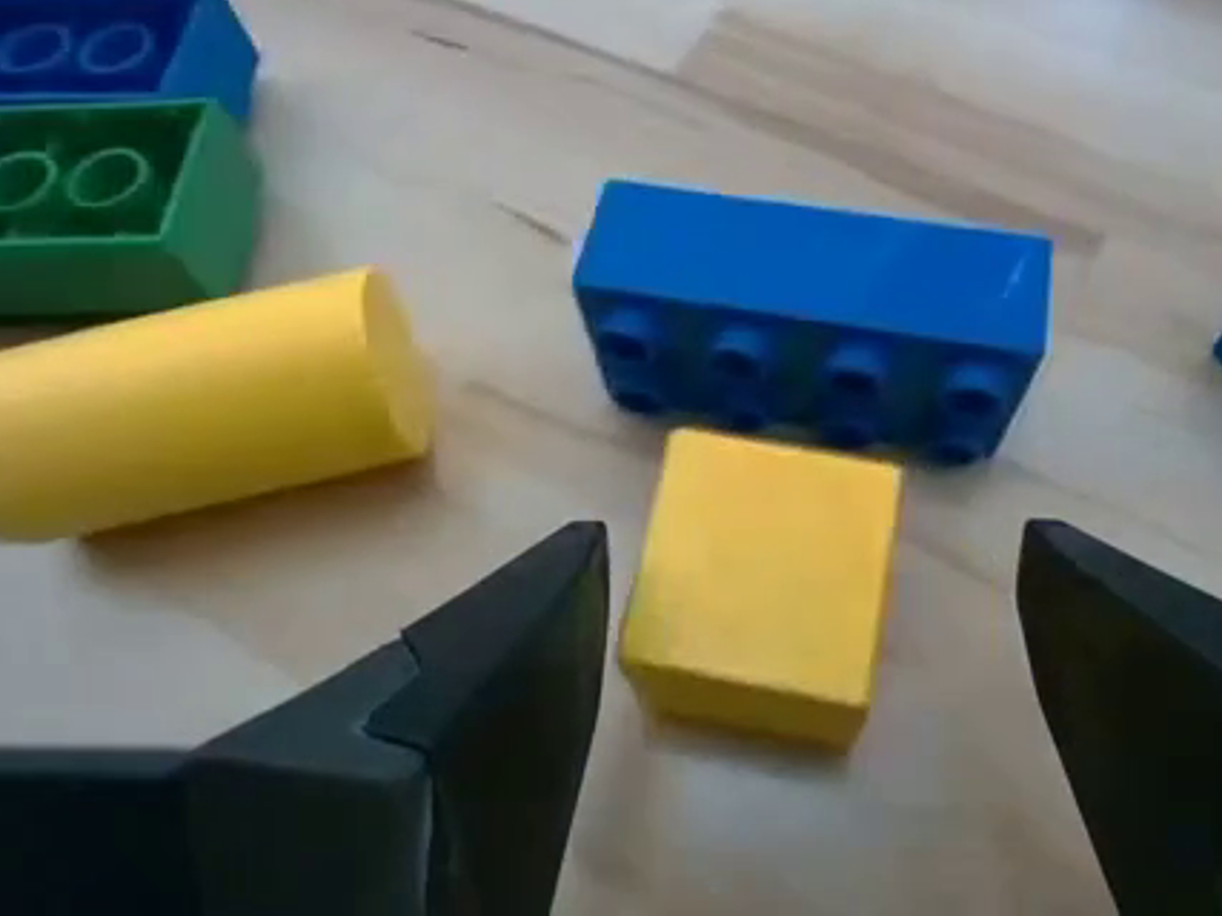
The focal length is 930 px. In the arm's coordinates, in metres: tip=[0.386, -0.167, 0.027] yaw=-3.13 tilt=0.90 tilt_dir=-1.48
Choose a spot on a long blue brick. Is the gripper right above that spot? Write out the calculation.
Long blue brick: pixel (814, 307)
Spot straight below the gripper: (811, 568)
Error right in the picture ≈ 0.002 m
Error up in the picture ≈ 0.035 m
Picture right, in the arm's axes = (cos(yaw), sin(yaw)) = (cos(-3.13), sin(-3.13)) = (-1.000, -0.012)
Picture up, in the arm's axes = (-sin(yaw), cos(yaw)) = (0.012, -1.000)
Move = error right * picture right + error up * picture up = 0.002 * (-1.000, -0.012) + 0.035 * (0.012, -1.000) = (-0.002, -0.035) m
Goal = tip + move = (0.386, -0.167) + (-0.002, -0.035) = (0.384, -0.202) m
Distance to move = sqrt((-0.002)^2 + (-0.035)^2) = 0.035 m
Lined up (within 0.02 m)? 0.035 >= 0.02, so no
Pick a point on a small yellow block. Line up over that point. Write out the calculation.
Small yellow block: pixel (762, 582)
Spot straight below the gripper: (811, 568)
Error right in the picture ≈ -0.006 m
Error up in the picture ≈ -0.001 m
Picture right, in the arm's axes = (cos(yaw), sin(yaw)) = (cos(-3.13), sin(-3.13)) = (-1.000, -0.012)
Picture up, in the arm's axes = (-sin(yaw), cos(yaw)) = (0.012, -1.000)
Move = error right * picture right + error up * picture up = -0.006 * (-1.000, -0.012) + (-0.001) * (0.012, -1.000) = (0.006, 0.001) m
Goal = tip + move = (0.386, -0.167) + (0.006, 0.001) = (0.392, -0.166) m
Distance to move = sqrt(0.006^2 + 0.001^2) = 0.006 m
Lined up before the move (within 0.02 m)? 0.006 < 0.02, so yes
